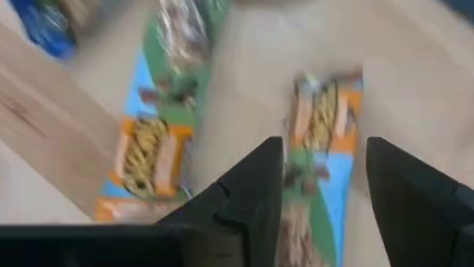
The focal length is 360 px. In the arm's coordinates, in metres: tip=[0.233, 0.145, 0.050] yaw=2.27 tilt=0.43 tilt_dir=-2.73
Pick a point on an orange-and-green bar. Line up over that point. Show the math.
Orange-and-green bar: pixel (319, 137)
Where the gripper would land: (297, 136)
Error right in the picture: about 0.011 m
Error up in the picture: about 0.000 m
Picture right, in the arm's axes = (cos(yaw), sin(yaw)) = (cos(2.27), sin(2.27)) = (-0.644, 0.765)
Picture up, in the arm's axes = (-sin(yaw), cos(yaw)) = (-0.765, -0.644)
Move = error right * picture right + error up * picture up = 0.011 * (-0.644, 0.765) + 0.000 * (-0.765, -0.644) = (-0.007, 0.008) m
Goal = tip + move = (0.233, 0.145) + (-0.007, 0.008) = (0.226, 0.153) m
Distance to move = sqrt((-0.007)^2 + 0.008^2) = 0.011 m
Already lined up (within 0.02 m)? 0.011 < 0.02, so yes
